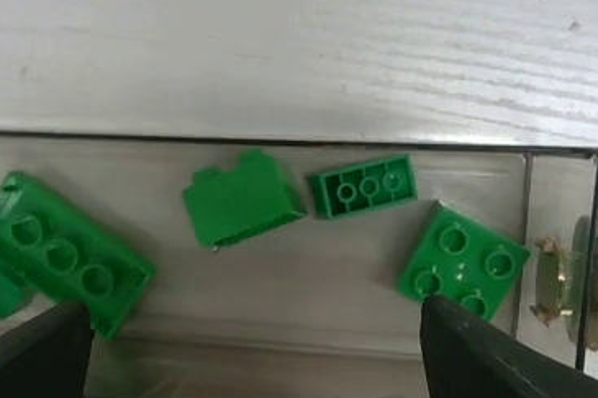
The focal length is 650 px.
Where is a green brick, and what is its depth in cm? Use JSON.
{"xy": [362, 187], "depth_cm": 21.7}
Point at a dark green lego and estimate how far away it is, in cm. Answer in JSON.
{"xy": [35, 241], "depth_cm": 23.5}
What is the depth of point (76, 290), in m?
0.233
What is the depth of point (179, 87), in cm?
23.4
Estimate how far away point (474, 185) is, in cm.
22.4
